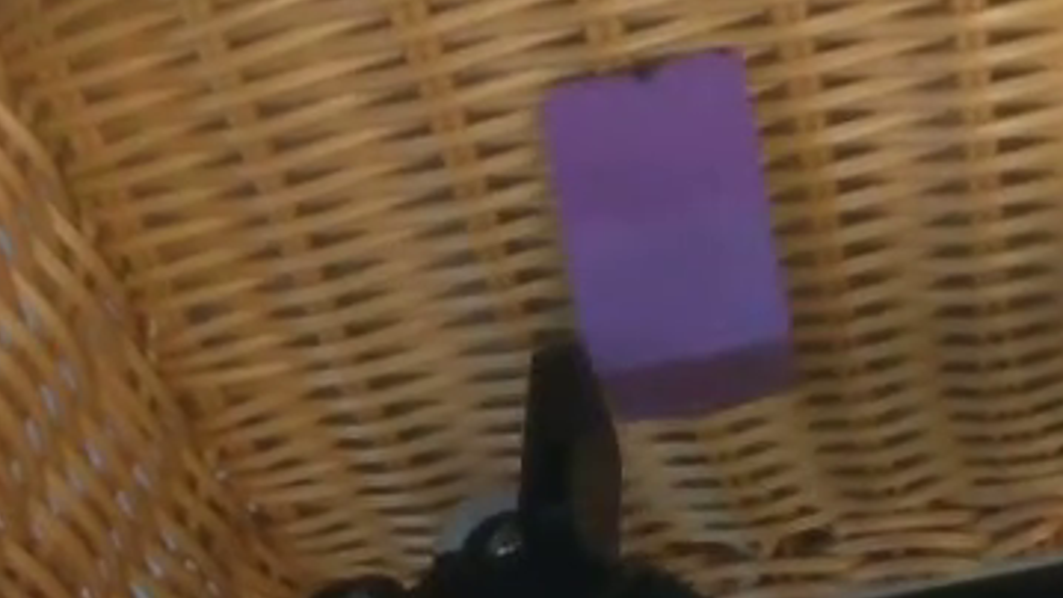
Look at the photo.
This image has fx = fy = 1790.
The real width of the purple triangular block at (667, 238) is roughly 31 millimeters.
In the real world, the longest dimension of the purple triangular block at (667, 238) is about 54 millimeters.
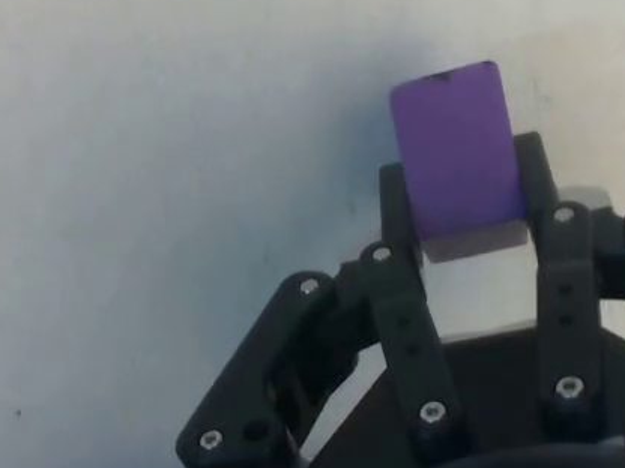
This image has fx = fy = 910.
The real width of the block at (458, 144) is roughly 24 millimeters.
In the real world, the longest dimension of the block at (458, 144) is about 41 millimeters.
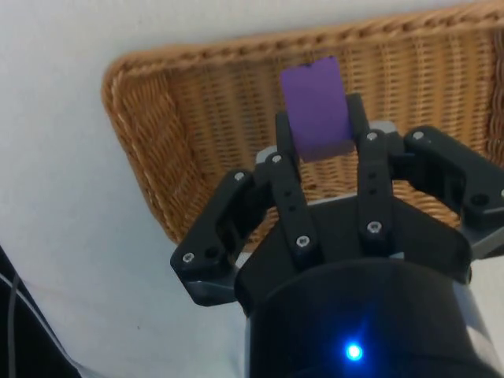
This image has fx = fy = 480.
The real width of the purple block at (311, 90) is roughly 25 millimeters.
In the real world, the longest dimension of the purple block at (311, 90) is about 40 millimeters.
